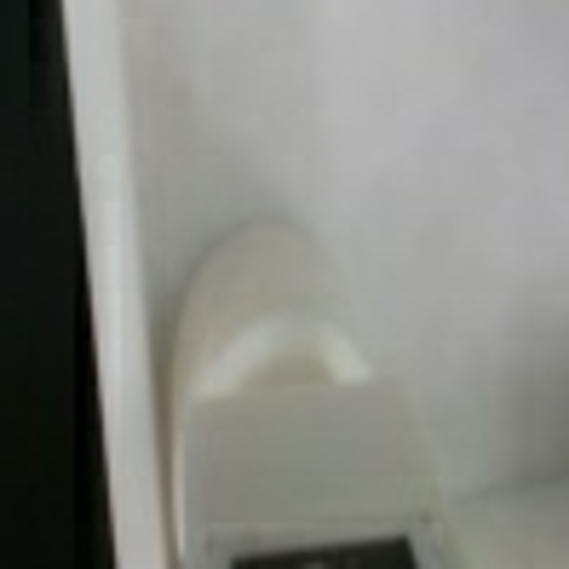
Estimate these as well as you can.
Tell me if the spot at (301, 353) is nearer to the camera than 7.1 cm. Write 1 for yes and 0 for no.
0
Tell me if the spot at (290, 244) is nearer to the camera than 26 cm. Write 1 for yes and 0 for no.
1
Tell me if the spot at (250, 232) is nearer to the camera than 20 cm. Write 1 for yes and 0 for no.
1
